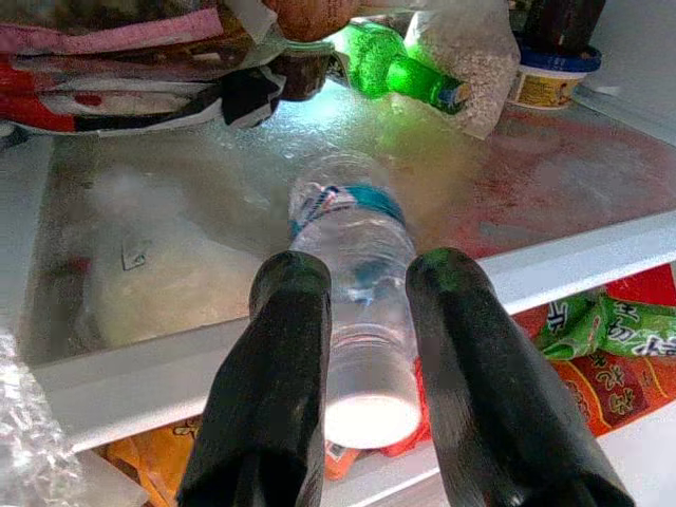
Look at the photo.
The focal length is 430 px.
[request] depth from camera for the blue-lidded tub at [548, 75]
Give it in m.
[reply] About 0.41 m.
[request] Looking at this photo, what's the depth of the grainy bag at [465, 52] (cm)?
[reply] About 36 cm.
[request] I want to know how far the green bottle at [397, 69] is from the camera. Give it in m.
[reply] About 0.38 m.
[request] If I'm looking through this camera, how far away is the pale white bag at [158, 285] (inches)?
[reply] About 10 in.
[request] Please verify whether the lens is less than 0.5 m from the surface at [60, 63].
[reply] Yes.
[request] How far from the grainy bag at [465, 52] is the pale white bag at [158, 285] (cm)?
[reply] About 30 cm.
